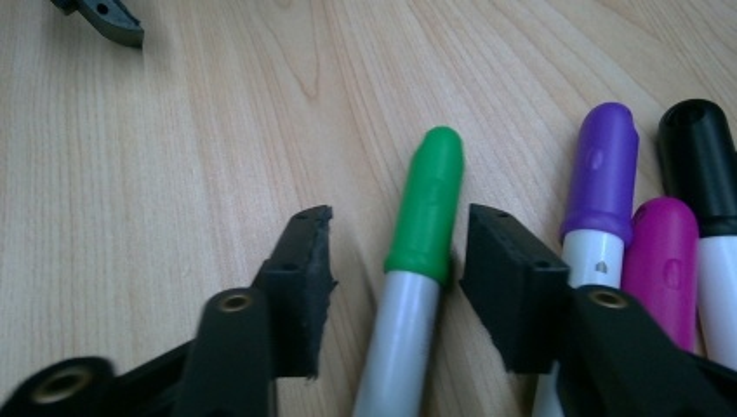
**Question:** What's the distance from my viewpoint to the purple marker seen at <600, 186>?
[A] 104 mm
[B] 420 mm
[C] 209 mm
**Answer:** [A]

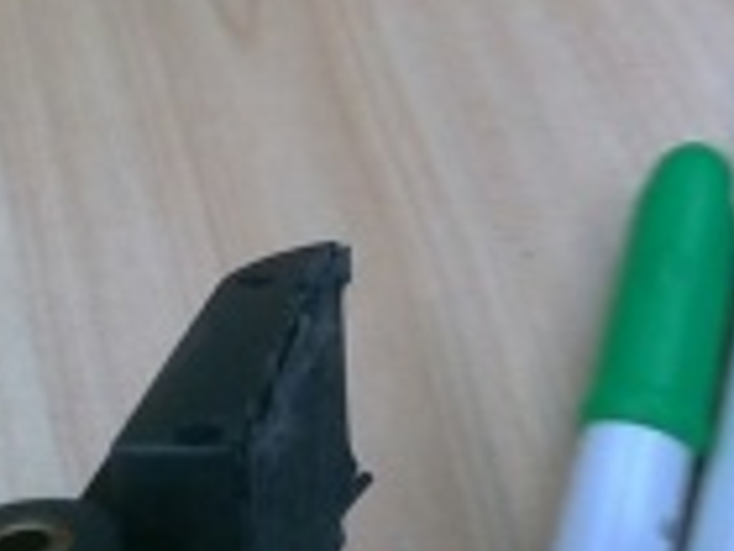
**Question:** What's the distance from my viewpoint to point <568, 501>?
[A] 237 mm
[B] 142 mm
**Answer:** [B]

